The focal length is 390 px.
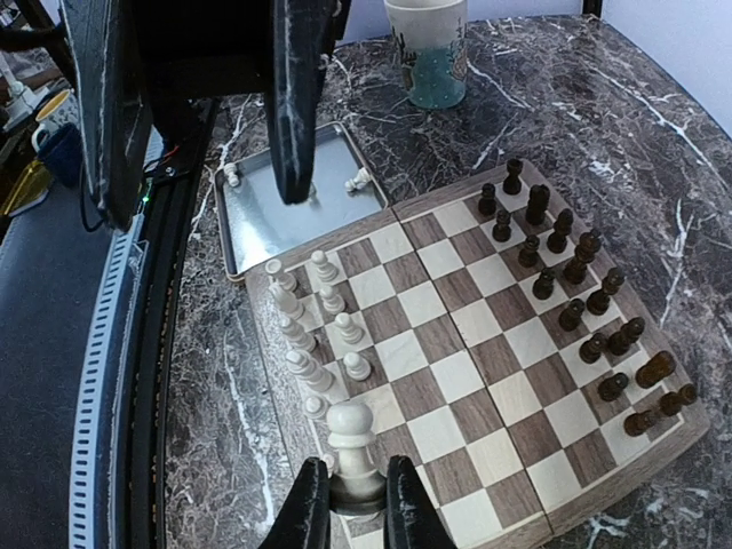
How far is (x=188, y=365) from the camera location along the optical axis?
0.331m

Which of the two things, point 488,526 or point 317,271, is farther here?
point 317,271

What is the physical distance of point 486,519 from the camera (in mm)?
200

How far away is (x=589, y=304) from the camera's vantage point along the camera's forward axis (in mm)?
252

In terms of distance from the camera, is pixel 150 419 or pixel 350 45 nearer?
pixel 150 419

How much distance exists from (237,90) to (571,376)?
25.7cm

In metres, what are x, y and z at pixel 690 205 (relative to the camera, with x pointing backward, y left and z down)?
(-0.300, -0.348, -0.073)

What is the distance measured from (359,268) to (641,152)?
34.7cm

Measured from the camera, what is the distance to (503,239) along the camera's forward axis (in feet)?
0.978

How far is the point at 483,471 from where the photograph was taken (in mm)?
217

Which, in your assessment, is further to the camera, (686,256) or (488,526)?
(686,256)

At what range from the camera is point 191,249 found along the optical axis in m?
0.406

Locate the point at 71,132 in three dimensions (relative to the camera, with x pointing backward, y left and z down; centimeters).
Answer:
(-51.2, 48.0, -24.2)

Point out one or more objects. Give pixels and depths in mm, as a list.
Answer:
- grey metal tray (257, 246): 383 mm
- dark marbled desk (641, 138): 358 mm

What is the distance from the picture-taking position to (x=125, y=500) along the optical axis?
0.882ft

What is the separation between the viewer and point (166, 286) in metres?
0.386

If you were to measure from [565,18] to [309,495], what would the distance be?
2.590 ft

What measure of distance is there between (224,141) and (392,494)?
1.720ft
